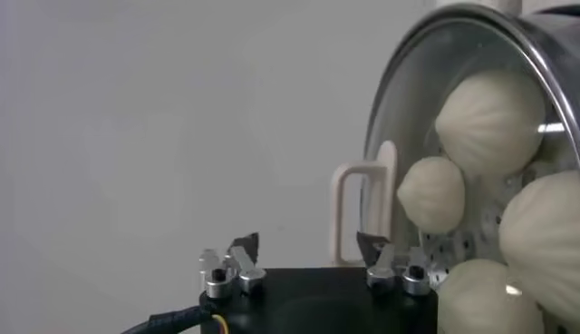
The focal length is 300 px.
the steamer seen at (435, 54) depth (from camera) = 24.9 centimeters
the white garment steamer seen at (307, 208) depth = white garment steamer not visible
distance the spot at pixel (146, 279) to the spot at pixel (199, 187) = 19.4 centimeters
